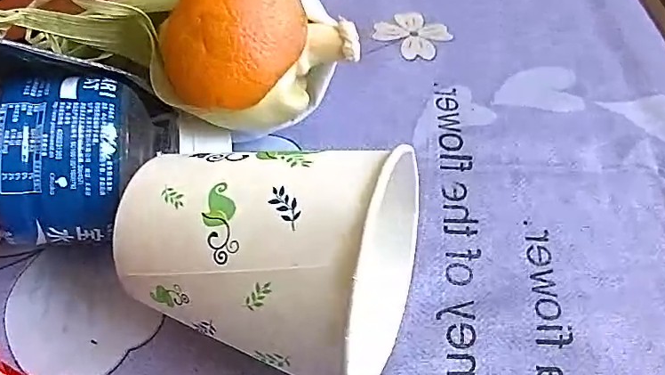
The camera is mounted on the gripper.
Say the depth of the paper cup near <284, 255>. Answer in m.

about 0.138 meters

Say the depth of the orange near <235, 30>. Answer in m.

about 0.165 meters

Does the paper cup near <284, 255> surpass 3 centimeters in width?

yes

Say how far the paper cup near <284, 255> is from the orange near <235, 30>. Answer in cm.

about 7.7 centimeters

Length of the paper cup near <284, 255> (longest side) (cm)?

about 9.6 centimeters

